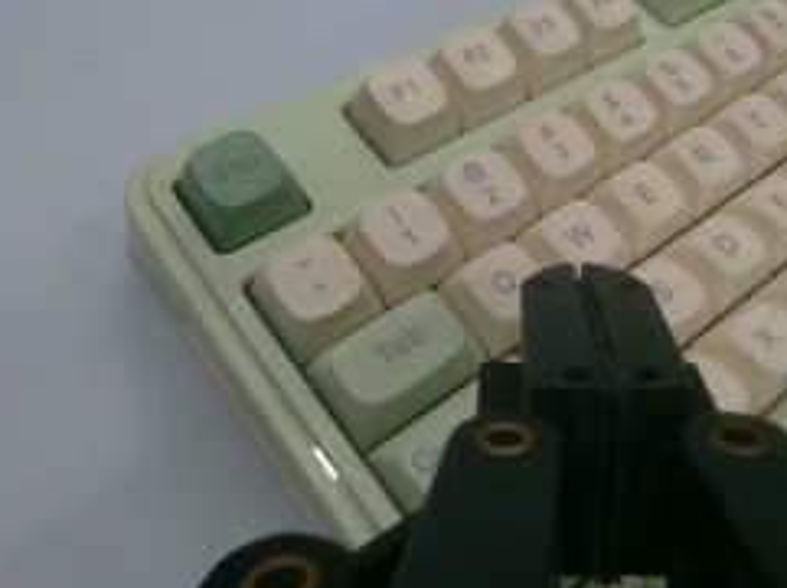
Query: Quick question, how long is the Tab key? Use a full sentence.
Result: The length of the Tab key is about 2.6 cm.
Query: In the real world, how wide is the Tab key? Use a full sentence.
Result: For the Tab key, the width is 1.6 cm.
